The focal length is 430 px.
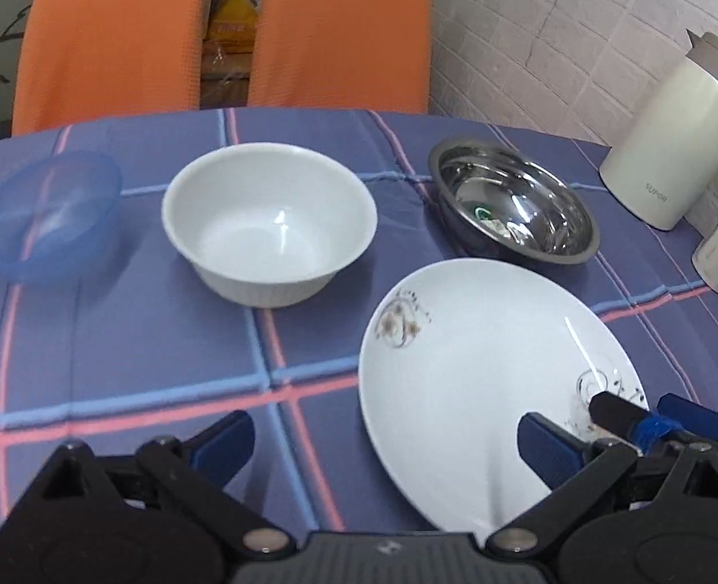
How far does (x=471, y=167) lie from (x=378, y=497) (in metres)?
0.250

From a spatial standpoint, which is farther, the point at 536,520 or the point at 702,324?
the point at 702,324

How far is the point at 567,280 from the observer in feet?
1.001

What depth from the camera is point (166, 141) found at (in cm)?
30.5

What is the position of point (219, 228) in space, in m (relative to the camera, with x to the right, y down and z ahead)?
(-0.084, -0.039, 0.245)

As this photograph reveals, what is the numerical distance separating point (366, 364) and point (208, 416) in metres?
0.078

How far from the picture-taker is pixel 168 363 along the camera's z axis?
0.635ft

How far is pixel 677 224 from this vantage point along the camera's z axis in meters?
0.450

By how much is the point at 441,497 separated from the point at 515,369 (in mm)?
100

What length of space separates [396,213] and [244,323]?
0.470ft

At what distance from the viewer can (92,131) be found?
0.970ft

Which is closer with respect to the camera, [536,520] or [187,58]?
[536,520]

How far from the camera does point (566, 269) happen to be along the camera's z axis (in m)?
0.315

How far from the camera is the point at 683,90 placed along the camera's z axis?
328 millimetres

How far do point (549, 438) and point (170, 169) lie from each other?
29.5 centimetres

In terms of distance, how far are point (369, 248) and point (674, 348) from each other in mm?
274

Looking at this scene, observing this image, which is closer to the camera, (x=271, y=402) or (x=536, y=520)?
(x=536, y=520)

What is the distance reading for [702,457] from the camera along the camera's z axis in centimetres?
6.7

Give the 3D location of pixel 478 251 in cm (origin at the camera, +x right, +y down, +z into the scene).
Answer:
(8.0, -2.7, 27.7)

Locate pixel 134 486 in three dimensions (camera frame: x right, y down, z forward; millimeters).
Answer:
(-51, 42, 78)

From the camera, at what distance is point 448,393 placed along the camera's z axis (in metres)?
0.217

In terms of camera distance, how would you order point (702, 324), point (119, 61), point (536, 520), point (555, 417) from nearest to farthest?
point (536, 520)
point (555, 417)
point (702, 324)
point (119, 61)

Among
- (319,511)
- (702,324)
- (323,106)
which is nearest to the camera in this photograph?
(319,511)
